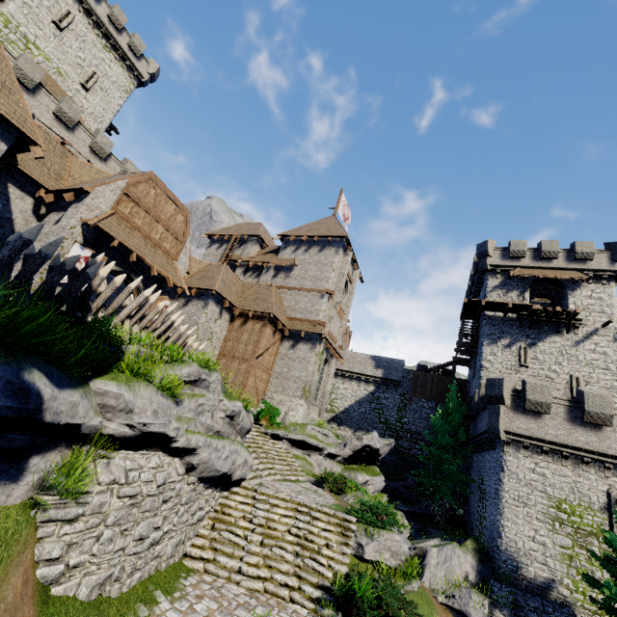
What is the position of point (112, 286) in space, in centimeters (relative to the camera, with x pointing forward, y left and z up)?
(894, 568, 63)

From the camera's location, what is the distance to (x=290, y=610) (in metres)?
8.41

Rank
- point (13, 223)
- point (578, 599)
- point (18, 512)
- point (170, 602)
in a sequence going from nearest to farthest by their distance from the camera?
point (18, 512) < point (170, 602) < point (13, 223) < point (578, 599)

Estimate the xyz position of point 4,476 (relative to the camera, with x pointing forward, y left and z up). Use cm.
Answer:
(486, 479, -265)

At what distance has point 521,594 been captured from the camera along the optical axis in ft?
54.7

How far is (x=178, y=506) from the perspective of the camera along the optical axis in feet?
28.5

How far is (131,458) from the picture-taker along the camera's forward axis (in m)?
7.22

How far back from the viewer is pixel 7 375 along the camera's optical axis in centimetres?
390

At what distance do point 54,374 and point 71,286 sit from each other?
3380mm

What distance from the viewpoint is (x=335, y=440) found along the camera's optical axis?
23.0 m

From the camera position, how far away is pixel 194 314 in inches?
826

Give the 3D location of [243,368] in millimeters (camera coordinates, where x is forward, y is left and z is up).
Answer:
(21266, 4486, -4153)

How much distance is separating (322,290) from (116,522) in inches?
816

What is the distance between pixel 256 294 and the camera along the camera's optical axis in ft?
81.3

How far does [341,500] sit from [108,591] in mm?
11463

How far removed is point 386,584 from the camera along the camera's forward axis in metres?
8.92

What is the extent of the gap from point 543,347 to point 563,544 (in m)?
14.6

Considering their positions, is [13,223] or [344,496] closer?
[13,223]

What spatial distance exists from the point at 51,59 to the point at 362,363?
4313 cm

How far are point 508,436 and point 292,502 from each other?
15.6m

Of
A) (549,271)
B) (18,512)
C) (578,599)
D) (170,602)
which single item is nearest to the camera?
(18,512)

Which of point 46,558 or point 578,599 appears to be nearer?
point 46,558

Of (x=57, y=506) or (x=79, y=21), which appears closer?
(x=57, y=506)
